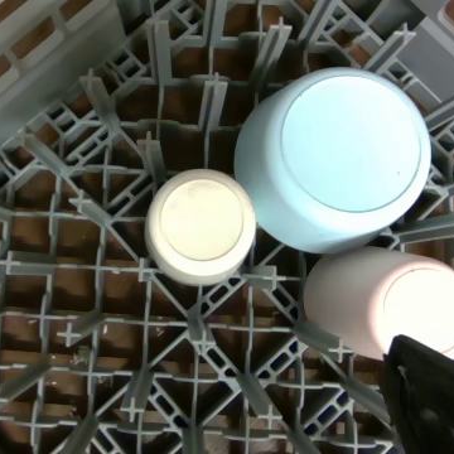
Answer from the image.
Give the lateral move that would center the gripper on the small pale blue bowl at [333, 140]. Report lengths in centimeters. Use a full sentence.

The lateral shift required before the jaws line up with the small pale blue bowl at [333, 140] is 8.9 cm right.

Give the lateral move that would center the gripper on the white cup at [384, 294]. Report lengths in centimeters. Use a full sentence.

The lateral shift required before the jaws line up with the white cup at [384, 294] is 11.2 cm right.

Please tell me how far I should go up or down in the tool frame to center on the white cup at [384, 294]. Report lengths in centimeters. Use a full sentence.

In the tool frame, the vertical correction needed to align with the white cup at [384, 294] is 5.4 cm down.

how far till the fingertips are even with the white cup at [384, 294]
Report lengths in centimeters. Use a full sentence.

The white cup at [384, 294] lies ahead of the gripper tips, along the gripper axis, by 11.3 cm.

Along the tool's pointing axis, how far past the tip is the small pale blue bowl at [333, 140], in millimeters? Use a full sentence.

The gripper's remaining advance to be level with the small pale blue bowl at [333, 140] is 160 mm.

